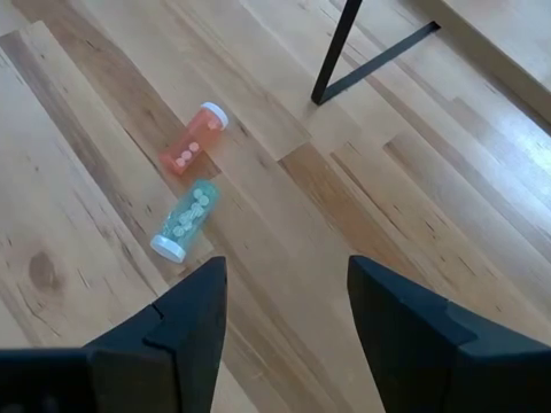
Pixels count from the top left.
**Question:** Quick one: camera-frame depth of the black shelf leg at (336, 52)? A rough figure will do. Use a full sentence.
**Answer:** In this image, the depth of the black shelf leg at (336, 52) is roughly 297 millimeters.

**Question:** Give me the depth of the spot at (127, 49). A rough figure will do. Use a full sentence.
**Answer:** The camera's distance to the spot at (127, 49) comes out to 344 millimeters.

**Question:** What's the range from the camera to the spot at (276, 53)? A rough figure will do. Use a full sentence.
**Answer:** The spot at (276, 53) has a depth from the camera of 370 millimeters.

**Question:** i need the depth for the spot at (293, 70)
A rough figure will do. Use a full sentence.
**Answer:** The depth of the spot at (293, 70) is 365 millimeters.

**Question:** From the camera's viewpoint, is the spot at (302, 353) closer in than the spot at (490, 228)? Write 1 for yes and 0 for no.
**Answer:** 1

